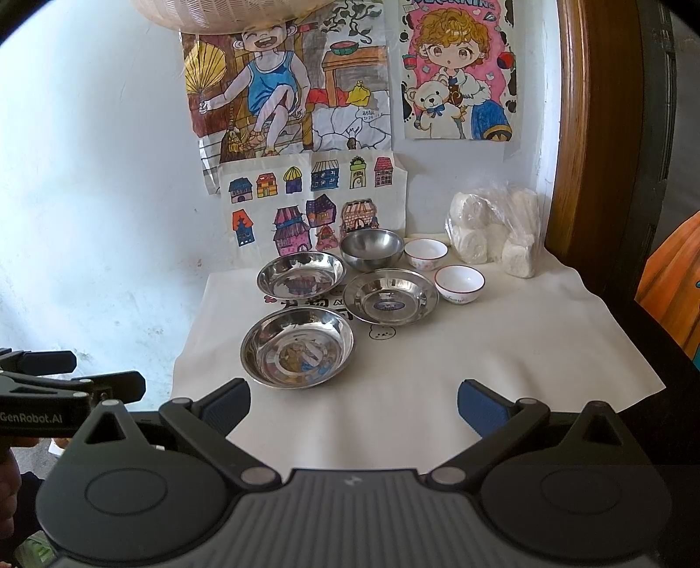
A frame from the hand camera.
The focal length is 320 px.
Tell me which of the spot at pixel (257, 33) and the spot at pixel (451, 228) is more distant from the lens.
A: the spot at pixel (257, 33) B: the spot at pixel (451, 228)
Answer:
B
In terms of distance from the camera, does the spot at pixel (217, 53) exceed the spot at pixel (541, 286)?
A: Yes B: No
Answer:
B
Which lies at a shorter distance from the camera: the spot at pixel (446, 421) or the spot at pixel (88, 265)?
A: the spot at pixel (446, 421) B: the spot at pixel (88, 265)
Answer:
A
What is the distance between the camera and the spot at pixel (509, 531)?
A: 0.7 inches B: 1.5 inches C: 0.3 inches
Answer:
B
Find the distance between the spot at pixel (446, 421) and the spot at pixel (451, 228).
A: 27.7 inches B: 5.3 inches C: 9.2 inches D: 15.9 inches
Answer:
D
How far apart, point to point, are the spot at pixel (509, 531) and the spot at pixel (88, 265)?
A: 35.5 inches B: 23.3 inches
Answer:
A
